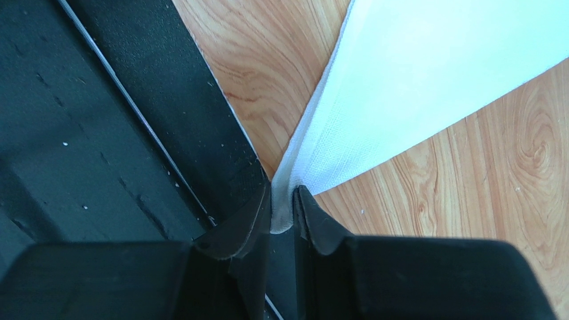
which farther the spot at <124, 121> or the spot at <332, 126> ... the spot at <332, 126>
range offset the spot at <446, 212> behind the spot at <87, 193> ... 6.1 centimetres
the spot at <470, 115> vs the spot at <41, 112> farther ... the spot at <470, 115>
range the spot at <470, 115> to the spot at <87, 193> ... 20.5 centimetres
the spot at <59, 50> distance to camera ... 10.8 centimetres
